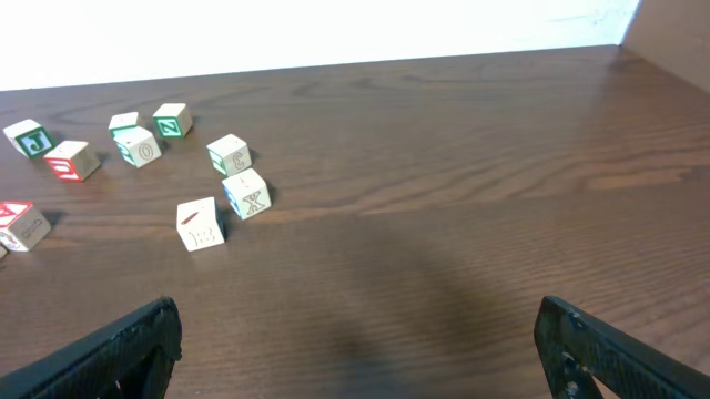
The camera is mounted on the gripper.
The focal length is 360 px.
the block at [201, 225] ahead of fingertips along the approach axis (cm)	18.1
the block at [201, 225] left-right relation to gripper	left
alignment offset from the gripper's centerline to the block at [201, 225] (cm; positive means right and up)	[-12.2, -6.9]
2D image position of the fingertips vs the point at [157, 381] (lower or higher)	higher
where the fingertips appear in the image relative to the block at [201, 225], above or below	below
